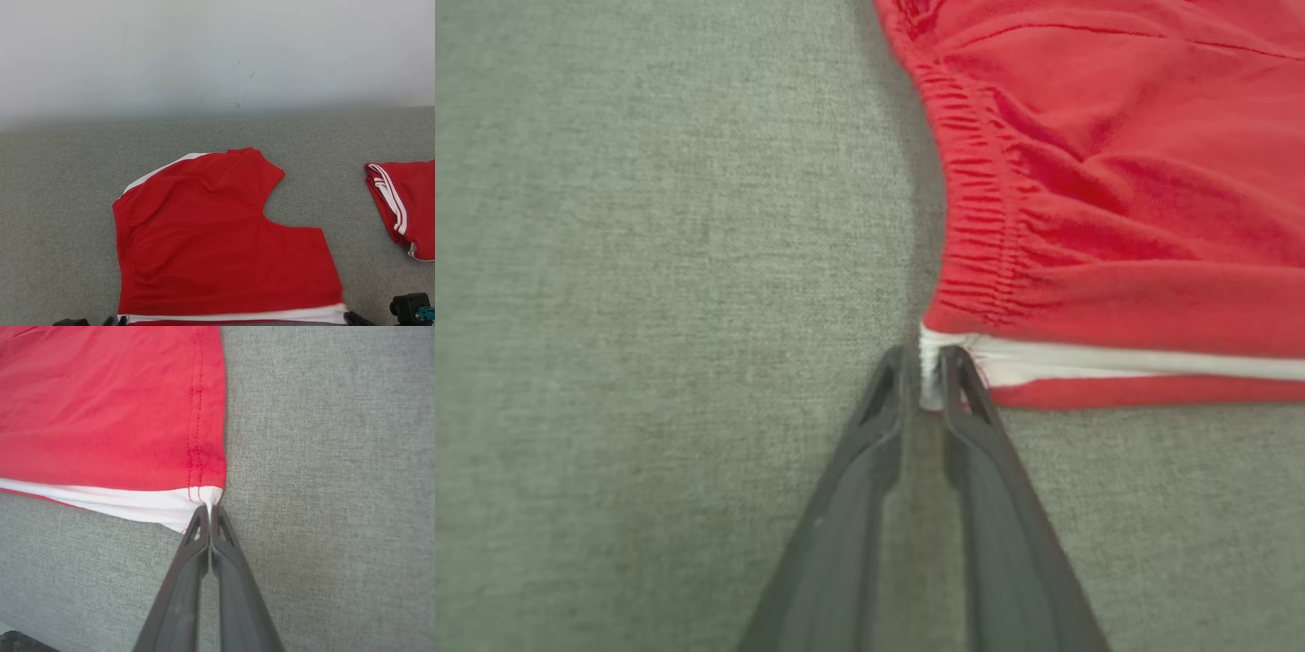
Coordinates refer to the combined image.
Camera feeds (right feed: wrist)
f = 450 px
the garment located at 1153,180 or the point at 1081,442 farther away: the garment located at 1153,180
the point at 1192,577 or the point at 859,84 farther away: the point at 859,84
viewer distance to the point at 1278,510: 95 millimetres
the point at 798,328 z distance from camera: 96 millimetres
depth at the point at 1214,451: 97 millimetres
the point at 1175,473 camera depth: 94 millimetres
